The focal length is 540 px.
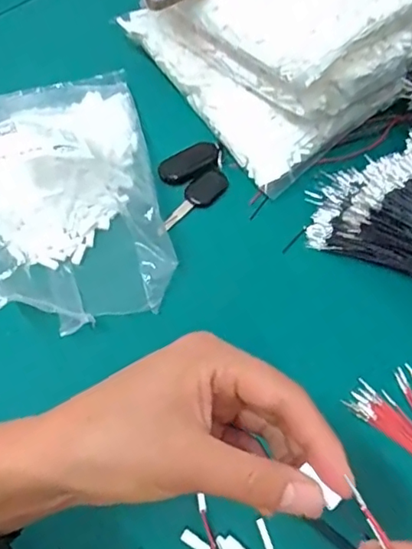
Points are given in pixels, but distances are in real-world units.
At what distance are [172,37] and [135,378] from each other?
0.406 metres

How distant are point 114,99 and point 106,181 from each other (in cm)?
10.3

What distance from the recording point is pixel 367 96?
47.6 cm

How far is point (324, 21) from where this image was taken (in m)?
0.397

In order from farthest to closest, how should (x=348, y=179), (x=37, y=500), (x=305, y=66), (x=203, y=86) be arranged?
(x=203, y=86), (x=348, y=179), (x=305, y=66), (x=37, y=500)

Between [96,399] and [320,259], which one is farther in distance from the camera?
[320,259]

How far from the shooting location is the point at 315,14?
1.312ft

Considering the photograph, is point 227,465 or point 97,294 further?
point 97,294

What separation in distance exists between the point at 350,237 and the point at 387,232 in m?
0.031

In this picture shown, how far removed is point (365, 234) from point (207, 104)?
189 mm

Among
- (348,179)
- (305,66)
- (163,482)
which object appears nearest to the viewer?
(163,482)

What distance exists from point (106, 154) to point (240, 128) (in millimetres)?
122

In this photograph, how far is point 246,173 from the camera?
1.619 feet

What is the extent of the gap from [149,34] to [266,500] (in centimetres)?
46.2

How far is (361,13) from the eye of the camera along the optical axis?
16.02 inches

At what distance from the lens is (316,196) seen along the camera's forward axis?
45.7cm

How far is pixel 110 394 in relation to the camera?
0.736 ft

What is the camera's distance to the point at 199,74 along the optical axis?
0.507 m

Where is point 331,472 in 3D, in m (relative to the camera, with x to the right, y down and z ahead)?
(0.050, 0.079, 0.216)

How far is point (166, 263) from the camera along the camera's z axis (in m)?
0.432

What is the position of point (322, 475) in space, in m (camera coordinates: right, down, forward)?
(0.046, 0.081, 0.218)

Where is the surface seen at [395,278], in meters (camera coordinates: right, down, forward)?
(0.155, 0.004, 0.456)

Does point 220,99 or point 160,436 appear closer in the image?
point 160,436
